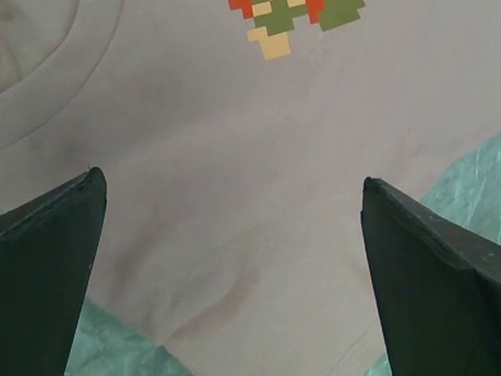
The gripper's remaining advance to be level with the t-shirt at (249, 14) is 161 mm.
